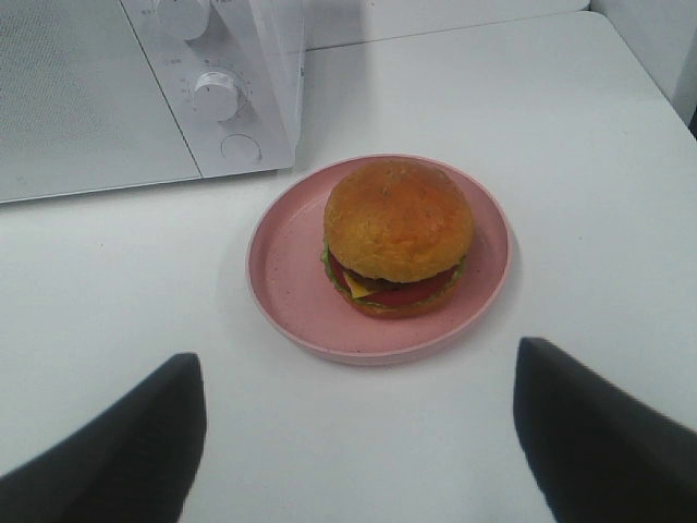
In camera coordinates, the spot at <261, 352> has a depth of 16 inches.
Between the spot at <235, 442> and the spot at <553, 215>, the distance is 12 inches.
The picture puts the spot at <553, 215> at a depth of 18 inches.
